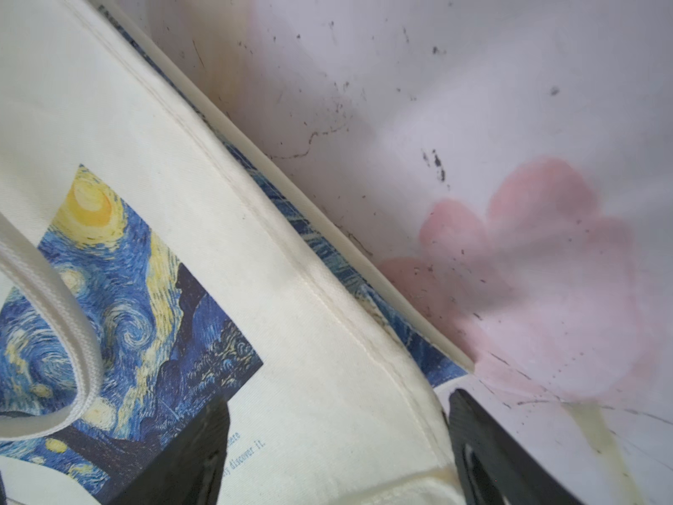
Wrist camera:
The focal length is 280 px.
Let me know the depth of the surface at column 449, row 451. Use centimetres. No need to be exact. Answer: Around 11 centimetres.
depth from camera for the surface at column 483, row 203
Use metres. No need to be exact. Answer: Around 0.11 metres.
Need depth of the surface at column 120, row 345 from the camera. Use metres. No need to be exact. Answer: Around 0.18 metres.
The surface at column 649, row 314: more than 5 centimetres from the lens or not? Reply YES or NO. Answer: YES.
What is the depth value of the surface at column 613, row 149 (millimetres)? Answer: Around 84 millimetres.
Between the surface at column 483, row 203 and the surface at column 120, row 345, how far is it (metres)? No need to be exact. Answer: Around 0.22 metres.
